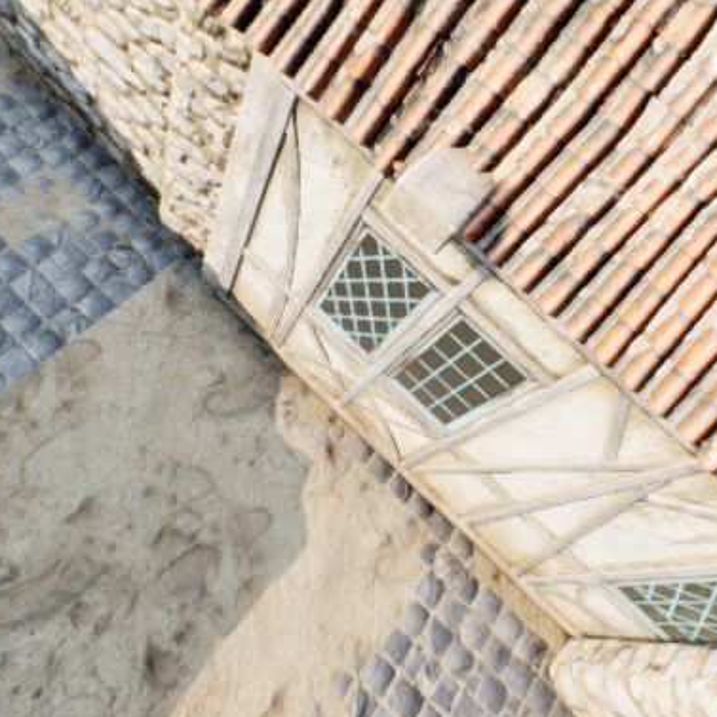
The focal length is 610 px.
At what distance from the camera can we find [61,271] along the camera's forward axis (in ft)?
17.5

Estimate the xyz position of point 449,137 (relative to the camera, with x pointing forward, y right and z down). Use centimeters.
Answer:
(297, 47, -114)

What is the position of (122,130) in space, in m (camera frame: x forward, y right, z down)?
(5.33, -2.14, -2.09)

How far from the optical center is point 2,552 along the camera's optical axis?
460 cm

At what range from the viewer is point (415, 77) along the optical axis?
9.63 feet

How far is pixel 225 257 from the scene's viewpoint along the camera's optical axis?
5.05 metres

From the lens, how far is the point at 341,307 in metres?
4.49

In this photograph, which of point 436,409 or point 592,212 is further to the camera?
point 436,409

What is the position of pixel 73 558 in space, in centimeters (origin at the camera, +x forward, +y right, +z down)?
(472, -205, 139)

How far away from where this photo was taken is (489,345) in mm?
3707

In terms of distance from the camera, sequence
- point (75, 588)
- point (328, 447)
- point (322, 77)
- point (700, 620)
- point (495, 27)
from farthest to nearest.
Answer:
point (328, 447) → point (75, 588) → point (700, 620) → point (322, 77) → point (495, 27)

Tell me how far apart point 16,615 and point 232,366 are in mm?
2306

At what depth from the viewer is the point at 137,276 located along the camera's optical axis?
554 centimetres

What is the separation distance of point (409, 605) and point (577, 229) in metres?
3.68

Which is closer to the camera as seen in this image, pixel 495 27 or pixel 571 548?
pixel 495 27

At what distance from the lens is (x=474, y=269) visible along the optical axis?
3327mm

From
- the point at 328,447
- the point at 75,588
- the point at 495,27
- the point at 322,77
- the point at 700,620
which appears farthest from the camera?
the point at 328,447

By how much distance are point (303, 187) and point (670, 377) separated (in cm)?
237

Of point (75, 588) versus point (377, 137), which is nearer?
point (377, 137)

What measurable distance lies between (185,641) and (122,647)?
422mm

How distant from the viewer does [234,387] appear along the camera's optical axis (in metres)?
5.51

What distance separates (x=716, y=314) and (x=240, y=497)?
3.79 m

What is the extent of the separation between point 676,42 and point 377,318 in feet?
8.02
